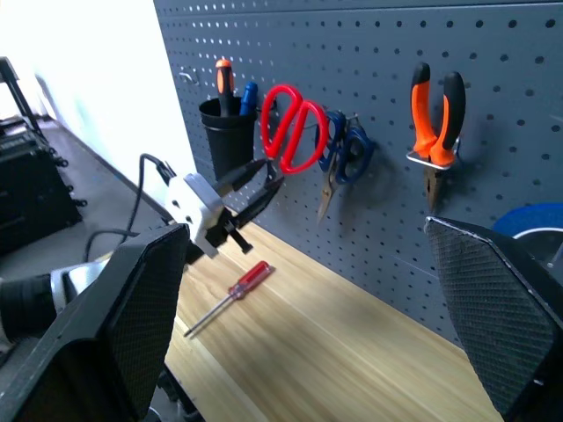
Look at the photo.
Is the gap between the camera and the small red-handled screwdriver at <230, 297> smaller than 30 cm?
no

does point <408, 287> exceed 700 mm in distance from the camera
no

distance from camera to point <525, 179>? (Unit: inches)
11.8 in

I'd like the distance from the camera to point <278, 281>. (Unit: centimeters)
59.0 cm

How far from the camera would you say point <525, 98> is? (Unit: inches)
10.8 in

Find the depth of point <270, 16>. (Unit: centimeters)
43.6 cm

